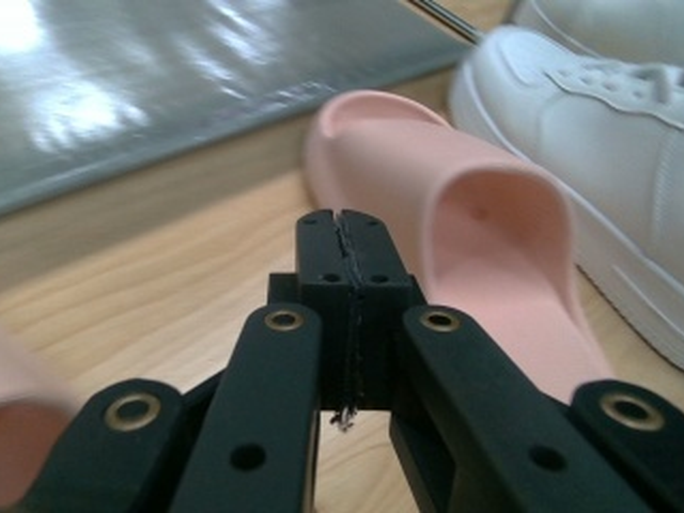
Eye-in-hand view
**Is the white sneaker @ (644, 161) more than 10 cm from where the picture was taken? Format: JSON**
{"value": true}

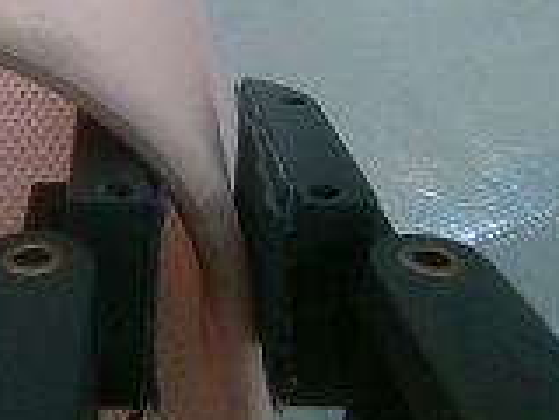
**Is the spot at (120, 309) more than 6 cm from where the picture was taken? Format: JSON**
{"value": true}

